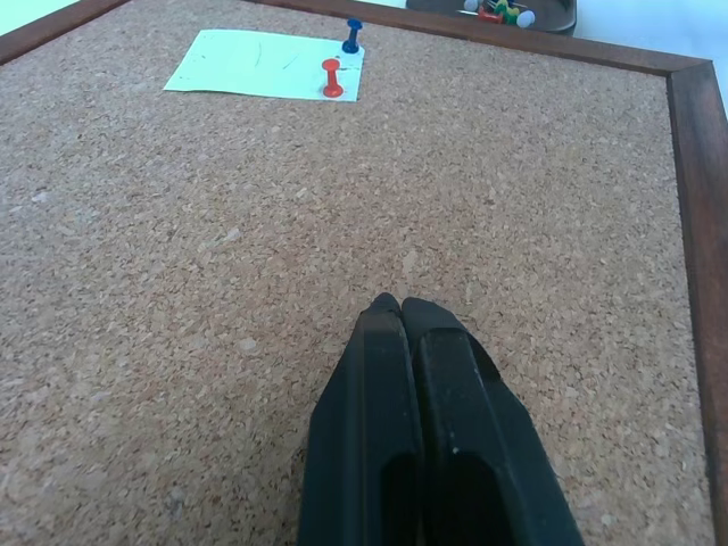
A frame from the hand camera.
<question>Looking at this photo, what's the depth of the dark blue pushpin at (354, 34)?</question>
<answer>19.4 cm</answer>
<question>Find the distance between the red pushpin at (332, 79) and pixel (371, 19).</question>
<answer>7.2 cm</answer>
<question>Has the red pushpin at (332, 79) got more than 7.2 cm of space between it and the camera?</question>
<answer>yes</answer>
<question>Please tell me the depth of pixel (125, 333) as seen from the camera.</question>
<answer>10.3 cm</answer>
